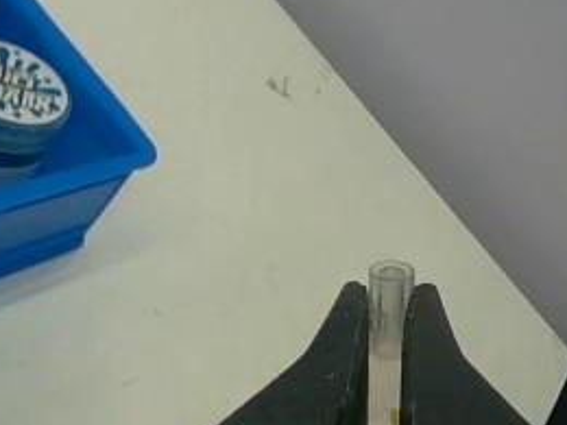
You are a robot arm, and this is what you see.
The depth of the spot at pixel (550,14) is 0.73 m.
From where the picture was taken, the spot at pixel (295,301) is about 0.58 m away.
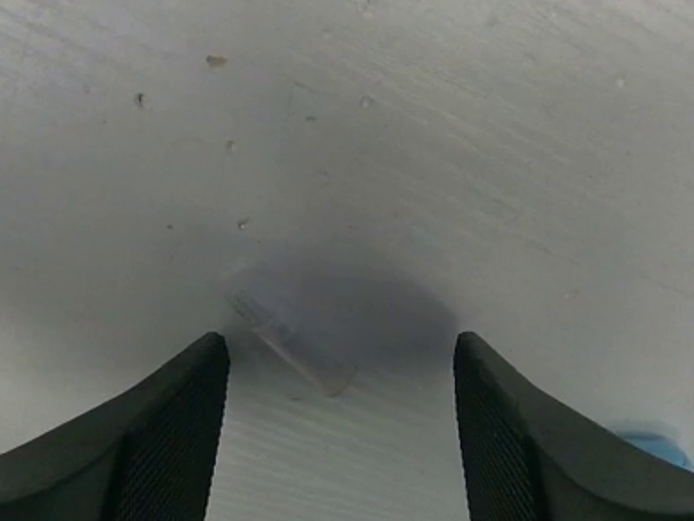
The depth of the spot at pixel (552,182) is 0.14 m.
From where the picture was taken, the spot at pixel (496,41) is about 0.13 m away.
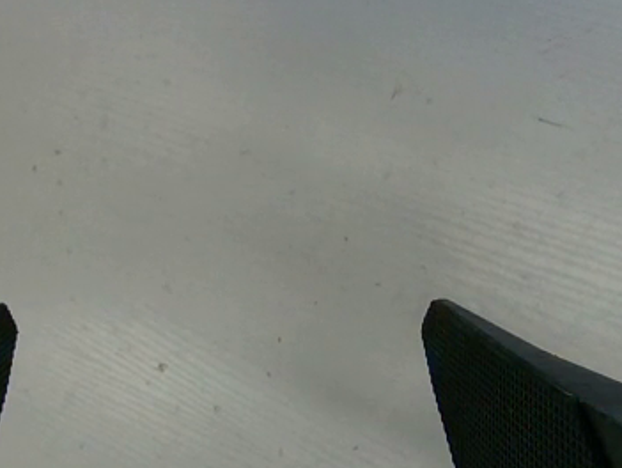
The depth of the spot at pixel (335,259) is 0.30 m.
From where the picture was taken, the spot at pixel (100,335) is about 0.32 m away.
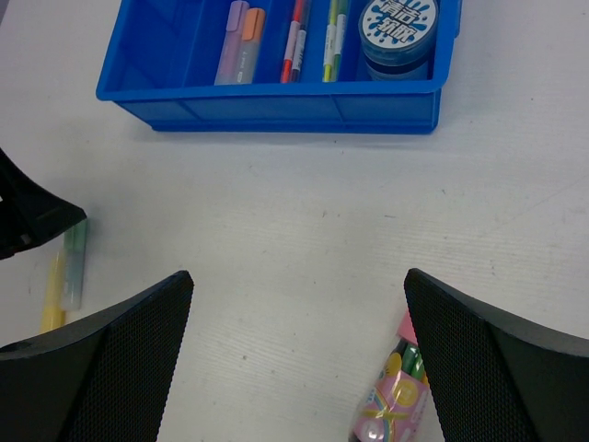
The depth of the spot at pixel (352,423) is 0.31 m.
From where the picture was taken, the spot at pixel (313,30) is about 0.40 m away.
